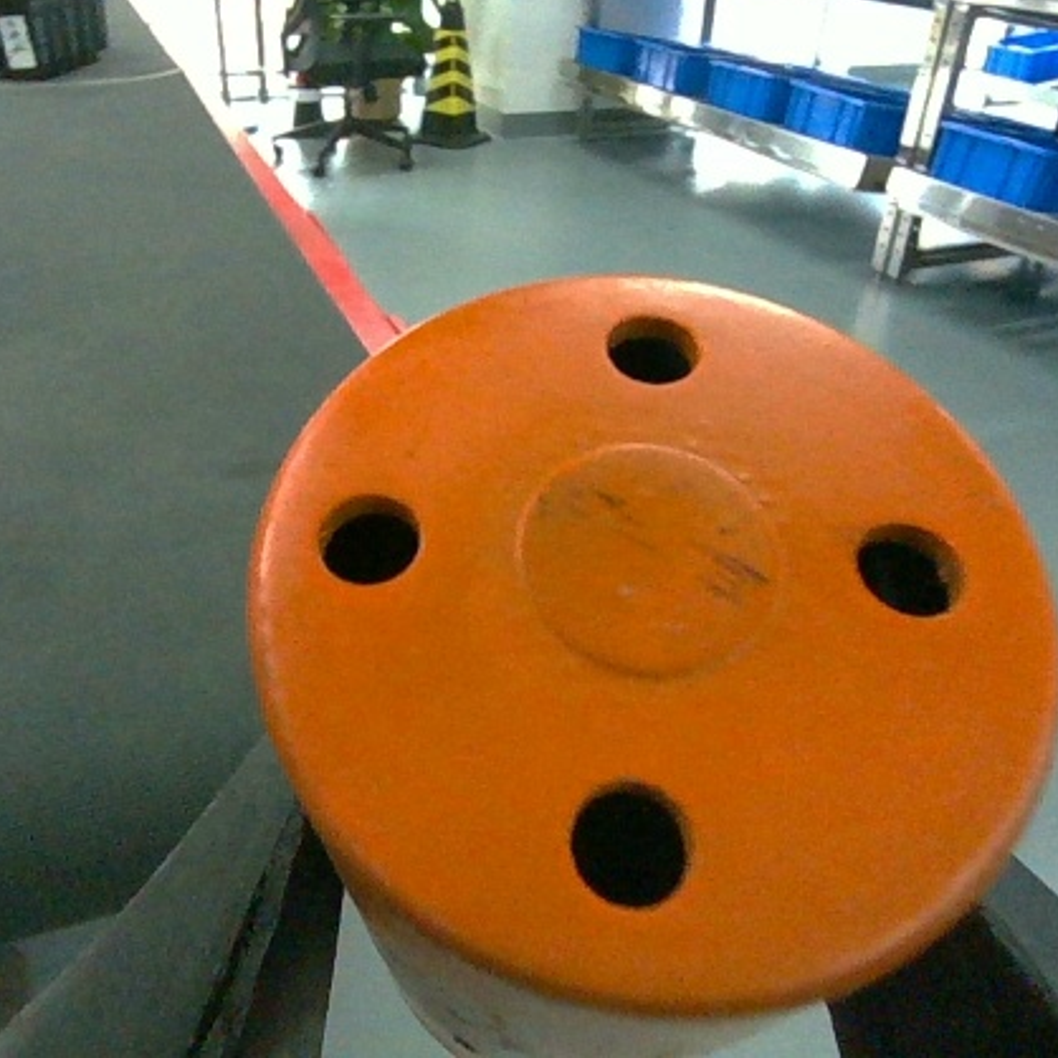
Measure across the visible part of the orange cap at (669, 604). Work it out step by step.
Actual size ~ 4.7 cm
Opposite edges: (520, 979), (787, 312)
Size in pixels = sqrt((787 - 520)**2 + (979 - 312)**2) = 718 px
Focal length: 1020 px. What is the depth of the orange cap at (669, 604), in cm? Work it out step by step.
Distance = focal length * actual size / size in pixels = 1020 * 4.7 / 718 = 6.7 cm
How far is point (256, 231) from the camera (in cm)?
92.0
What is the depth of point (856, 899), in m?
0.061
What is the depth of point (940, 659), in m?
0.064
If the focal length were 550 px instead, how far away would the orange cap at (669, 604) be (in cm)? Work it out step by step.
Distance = focal length * actual size / size in pixels = 550 * 4.7 / 718 = 3.6 cm
